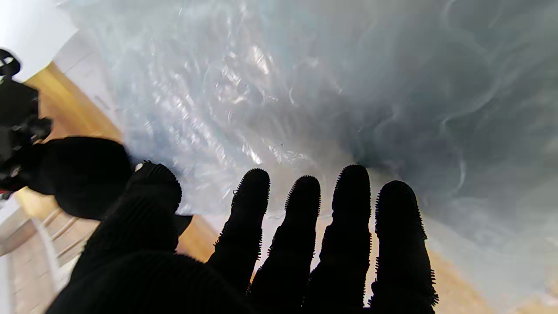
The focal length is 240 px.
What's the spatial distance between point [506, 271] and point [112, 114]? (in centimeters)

approx 96.0 centimeters

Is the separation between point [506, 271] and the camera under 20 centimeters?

yes

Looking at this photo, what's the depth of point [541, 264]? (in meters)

0.094 meters or so.

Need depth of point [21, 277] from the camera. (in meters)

Somewhere near 0.553 meters.

